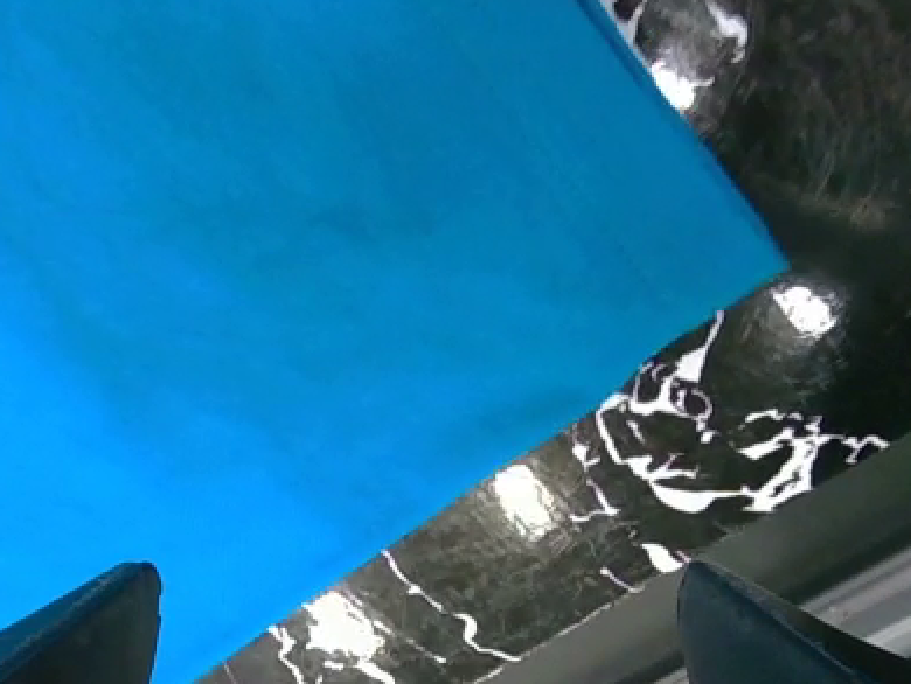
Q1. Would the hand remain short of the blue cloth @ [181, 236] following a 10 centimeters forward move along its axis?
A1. No

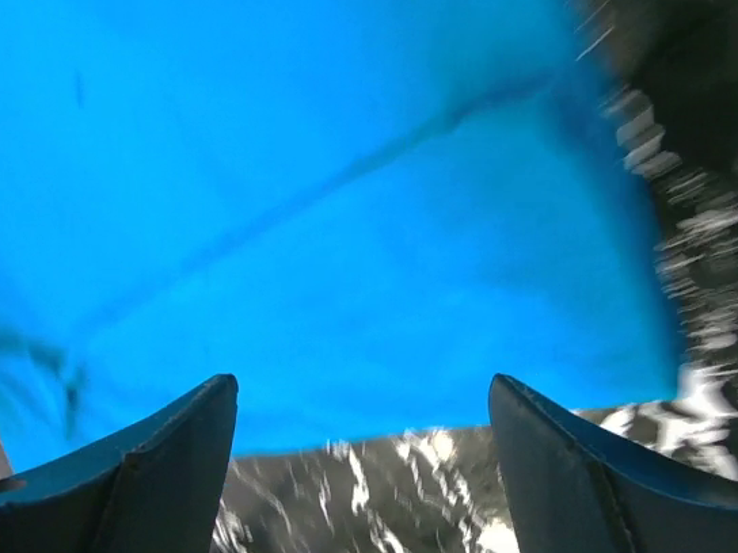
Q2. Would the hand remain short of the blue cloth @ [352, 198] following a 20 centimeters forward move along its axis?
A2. No

